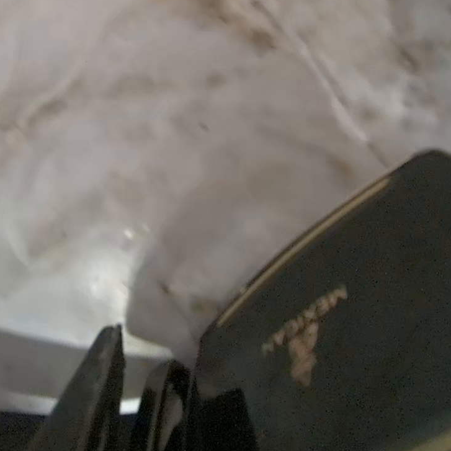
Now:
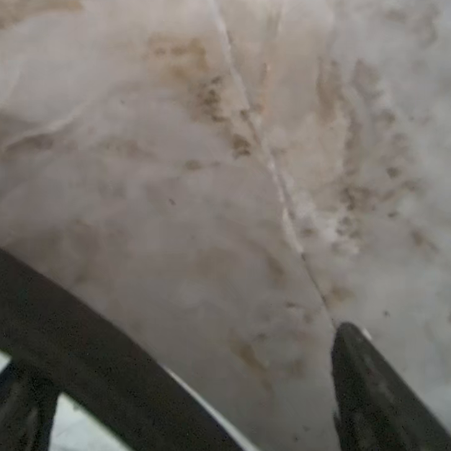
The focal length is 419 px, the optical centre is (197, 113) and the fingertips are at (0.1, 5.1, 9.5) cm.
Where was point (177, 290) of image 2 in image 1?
[235, 220]
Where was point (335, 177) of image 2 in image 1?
[385, 40]
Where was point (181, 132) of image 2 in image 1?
[192, 47]
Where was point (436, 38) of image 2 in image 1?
out of view
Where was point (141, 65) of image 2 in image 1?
out of view
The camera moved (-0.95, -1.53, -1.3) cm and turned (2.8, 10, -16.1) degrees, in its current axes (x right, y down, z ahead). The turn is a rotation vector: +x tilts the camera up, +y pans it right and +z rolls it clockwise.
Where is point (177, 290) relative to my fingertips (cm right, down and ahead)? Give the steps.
Same point in image 1: (235, 220)
Lens distortion: small, but non-square pixels can throw off triangulation
Depth by eye ≈ 10.5 cm
Right of the camera ≈ -0.5 cm
Down from the camera ≈ 4.1 cm
From the fingertips = (right, down, depth) − fingertips = (-0.5, 4.1, 10.5) − (0.1, 5.1, 9.5) = (-0.6, -1.0, 1.0) cm
Between the fingers? maybe
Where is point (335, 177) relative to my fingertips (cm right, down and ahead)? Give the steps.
Same point in image 1: (385, 40)
Lens distortion: small, but non-square pixels can throw off triangulation
Depth by eye ≈ 10.2 cm
Right of the camera = (x − centre x) × depth / focal length = (335 − 197) × 10.2 / 419 = 3.4 cm
Down from the camera = (y − centre y) × depth / focal length = (177 − 113) × 10.2 / 419 = 1.6 cm
From the fingertips = (right, down, depth) − fingertips = (3.4, 1.6, 10.2) − (0.1, 5.1, 9.5) = (3.3, -3.5, 0.7) cm
Between the fingers? no
